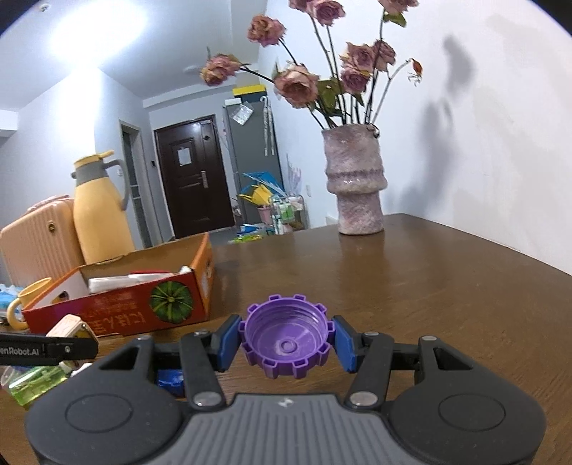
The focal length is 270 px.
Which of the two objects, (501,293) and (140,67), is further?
(140,67)

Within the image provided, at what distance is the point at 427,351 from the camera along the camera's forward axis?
3.00 inches

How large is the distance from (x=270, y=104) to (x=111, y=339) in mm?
3015

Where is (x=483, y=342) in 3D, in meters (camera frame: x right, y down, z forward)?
(0.184, 0.079, 0.191)

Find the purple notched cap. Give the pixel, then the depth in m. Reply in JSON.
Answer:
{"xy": [286, 339], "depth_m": 0.136}

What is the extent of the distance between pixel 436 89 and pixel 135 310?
0.70 meters

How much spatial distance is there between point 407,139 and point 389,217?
0.22 metres

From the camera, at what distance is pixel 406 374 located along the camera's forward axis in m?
0.19

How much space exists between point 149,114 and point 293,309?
205.01 inches

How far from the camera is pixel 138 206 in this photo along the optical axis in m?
3.51

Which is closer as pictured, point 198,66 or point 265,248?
point 265,248

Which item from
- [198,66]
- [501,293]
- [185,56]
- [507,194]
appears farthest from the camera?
[198,66]

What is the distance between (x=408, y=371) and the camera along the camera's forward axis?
0.621ft

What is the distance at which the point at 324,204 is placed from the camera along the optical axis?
63.15 inches

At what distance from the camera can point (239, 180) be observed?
2933mm

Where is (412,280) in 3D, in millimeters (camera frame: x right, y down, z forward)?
(170, 30, 334)

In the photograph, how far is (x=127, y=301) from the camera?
11.37 inches

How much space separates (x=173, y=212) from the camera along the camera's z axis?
14.717 feet
